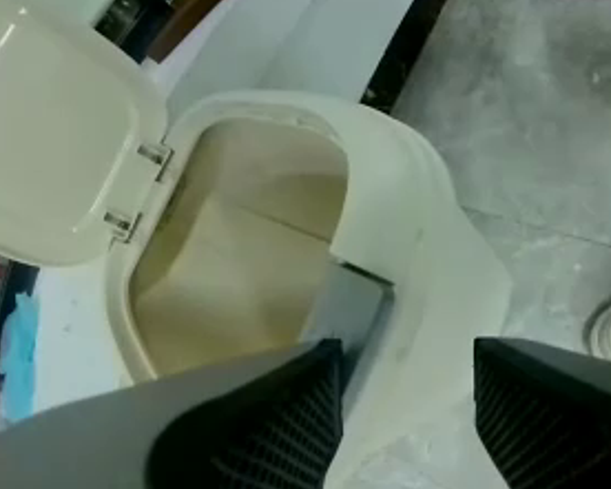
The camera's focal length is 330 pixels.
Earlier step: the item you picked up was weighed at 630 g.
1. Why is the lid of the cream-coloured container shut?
It isn't shut; the lid is open.
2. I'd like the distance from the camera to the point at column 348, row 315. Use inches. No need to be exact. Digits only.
4
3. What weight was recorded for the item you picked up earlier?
630 g
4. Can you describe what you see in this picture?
Your black ribbed gripper fingers are above a cream-coloured plastic container with its hinged lid open, standing on a grey floor.
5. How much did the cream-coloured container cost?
I can't tell that from the photo.
